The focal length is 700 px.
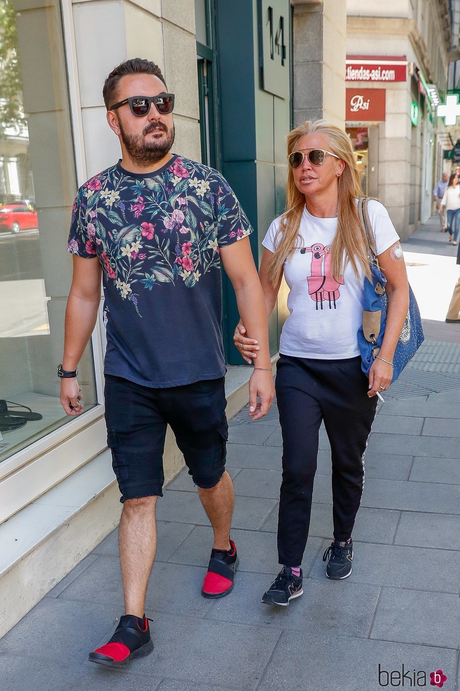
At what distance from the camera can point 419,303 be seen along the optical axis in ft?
34.4

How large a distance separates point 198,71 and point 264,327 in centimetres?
376

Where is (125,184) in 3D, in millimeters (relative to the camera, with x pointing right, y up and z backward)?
(-397, 612, -2676)

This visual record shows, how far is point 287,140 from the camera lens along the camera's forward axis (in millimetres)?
3094

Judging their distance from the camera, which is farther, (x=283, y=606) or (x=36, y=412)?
(x=36, y=412)

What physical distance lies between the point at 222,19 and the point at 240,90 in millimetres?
601

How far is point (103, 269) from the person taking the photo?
2775 mm

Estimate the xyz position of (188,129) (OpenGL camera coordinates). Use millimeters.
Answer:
(-269, 1399, -4559)

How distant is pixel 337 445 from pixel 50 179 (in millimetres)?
2181

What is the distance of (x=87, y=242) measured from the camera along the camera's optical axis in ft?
9.00

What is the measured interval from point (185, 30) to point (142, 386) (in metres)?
2.86

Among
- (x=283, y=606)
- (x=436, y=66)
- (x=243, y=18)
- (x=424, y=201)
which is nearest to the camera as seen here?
(x=283, y=606)

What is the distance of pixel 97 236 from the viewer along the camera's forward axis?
8.79ft

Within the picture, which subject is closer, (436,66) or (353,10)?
(353,10)

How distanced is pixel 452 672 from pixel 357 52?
1858 centimetres

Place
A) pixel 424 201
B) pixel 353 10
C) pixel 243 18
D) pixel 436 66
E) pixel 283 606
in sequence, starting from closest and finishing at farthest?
pixel 283 606 → pixel 243 18 → pixel 353 10 → pixel 424 201 → pixel 436 66

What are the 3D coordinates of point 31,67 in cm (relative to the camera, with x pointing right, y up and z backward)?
(-106, 148, -377)

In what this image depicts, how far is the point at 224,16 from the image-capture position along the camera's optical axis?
5.84 metres

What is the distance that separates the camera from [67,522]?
3332 mm

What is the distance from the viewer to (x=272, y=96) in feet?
21.1

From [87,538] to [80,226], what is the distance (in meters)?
1.67

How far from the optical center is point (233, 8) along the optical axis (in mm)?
5785
